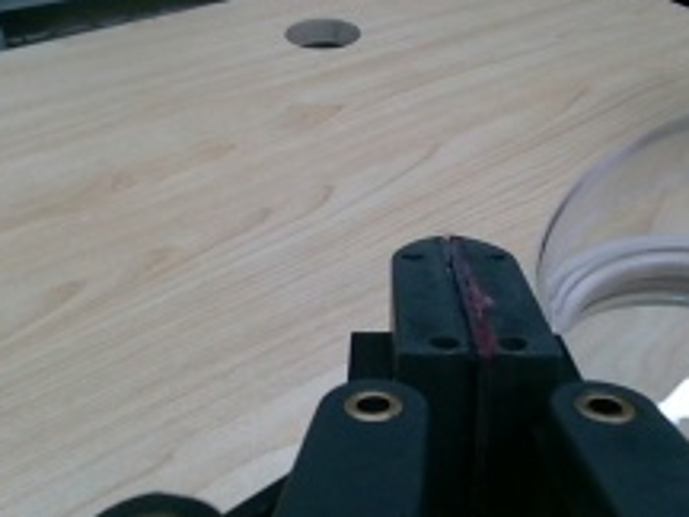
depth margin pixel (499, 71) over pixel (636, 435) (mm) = 348
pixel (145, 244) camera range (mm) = 296
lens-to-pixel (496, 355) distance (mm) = 79
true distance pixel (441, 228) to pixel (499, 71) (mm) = 160
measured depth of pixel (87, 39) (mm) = 447
